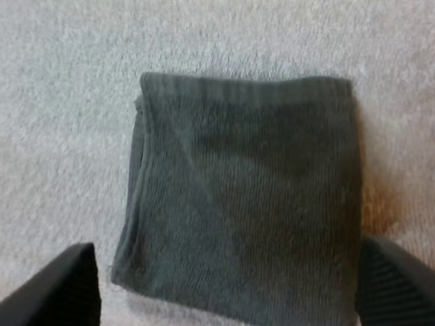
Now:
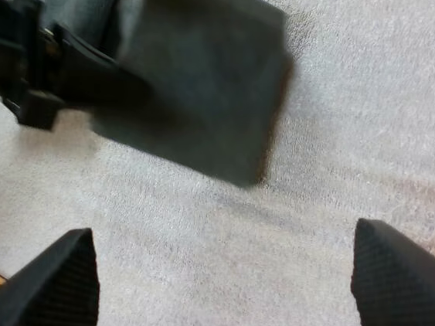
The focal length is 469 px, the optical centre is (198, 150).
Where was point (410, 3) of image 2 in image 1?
[224, 8]
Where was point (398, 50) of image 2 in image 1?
[218, 66]
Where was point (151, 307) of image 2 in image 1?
out of view
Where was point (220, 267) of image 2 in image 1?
out of view
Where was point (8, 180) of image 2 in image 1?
out of view
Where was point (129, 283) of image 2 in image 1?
out of view
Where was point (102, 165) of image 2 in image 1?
out of view
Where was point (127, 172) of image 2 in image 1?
out of view
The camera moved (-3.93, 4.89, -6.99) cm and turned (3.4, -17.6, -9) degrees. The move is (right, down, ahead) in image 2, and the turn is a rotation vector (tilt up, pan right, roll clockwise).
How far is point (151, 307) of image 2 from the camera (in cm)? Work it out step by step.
Same point in image 1: out of view, so can't triangulate
Depth: about 43.8 cm
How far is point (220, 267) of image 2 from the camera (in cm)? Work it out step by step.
Same point in image 1: out of view, so can't triangulate
Depth: about 40.8 cm
